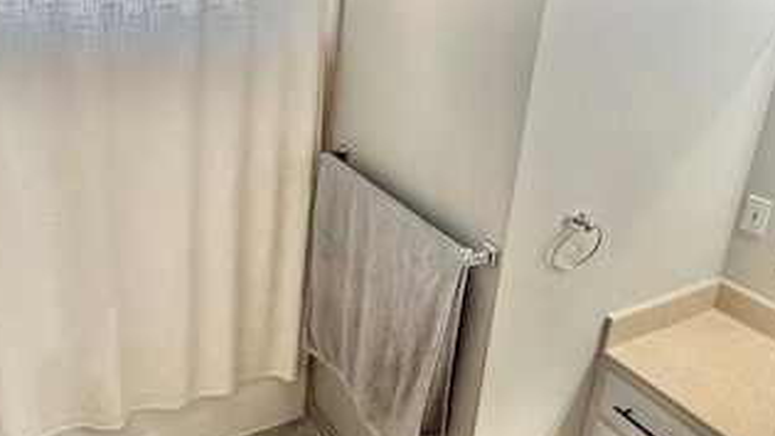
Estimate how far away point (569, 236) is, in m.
1.414
